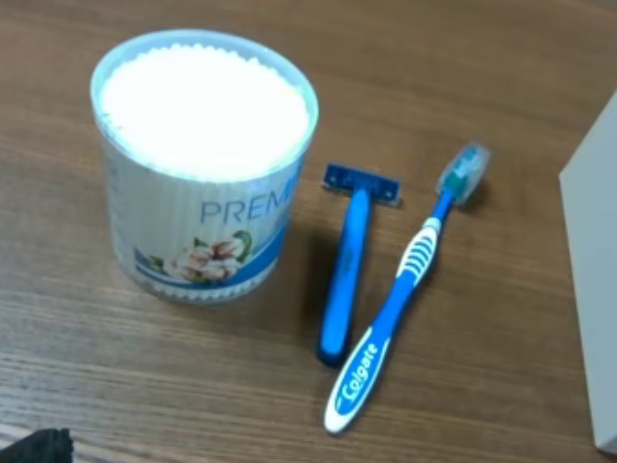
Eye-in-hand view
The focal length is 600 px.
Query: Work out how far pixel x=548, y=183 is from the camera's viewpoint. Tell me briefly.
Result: 35.6 centimeters.
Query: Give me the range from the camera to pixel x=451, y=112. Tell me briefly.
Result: Roughly 38.6 centimeters.
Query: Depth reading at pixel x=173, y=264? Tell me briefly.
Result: Around 23.2 centimeters.
